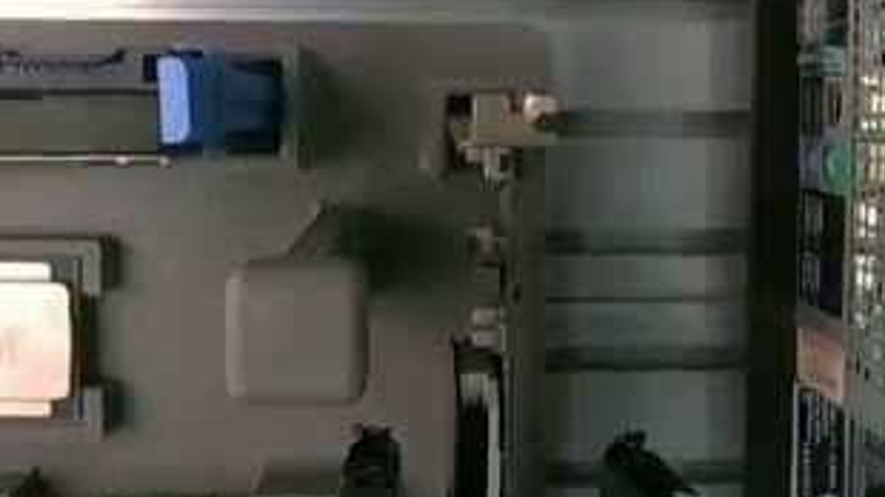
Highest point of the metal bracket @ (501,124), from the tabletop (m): 0.126
